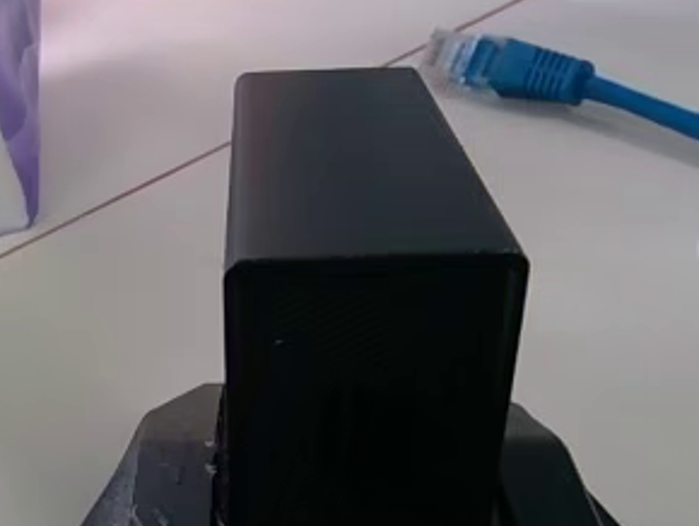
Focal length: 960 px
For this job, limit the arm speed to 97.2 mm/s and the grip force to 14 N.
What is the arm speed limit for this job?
The arm speed limit is 97.2 mm/s.
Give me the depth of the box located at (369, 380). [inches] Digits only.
2.6
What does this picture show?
A black box-shaped object stands in front of a pale surface, with a blue network cable at the upper right and part of something purple at the left edge.
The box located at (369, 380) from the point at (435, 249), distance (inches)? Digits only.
0.4
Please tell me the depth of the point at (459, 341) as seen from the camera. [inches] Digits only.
2.5
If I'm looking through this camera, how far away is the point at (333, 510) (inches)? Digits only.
2.7
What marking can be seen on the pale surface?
A thin reddish line runs diagonally across it.
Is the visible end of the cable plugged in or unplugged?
Unplugged
